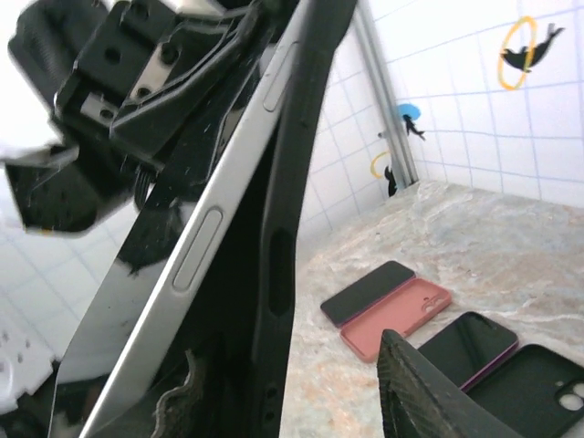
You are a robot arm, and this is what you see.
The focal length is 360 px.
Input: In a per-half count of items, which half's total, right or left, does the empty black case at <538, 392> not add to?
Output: Left
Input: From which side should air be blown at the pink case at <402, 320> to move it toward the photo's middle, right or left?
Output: Right
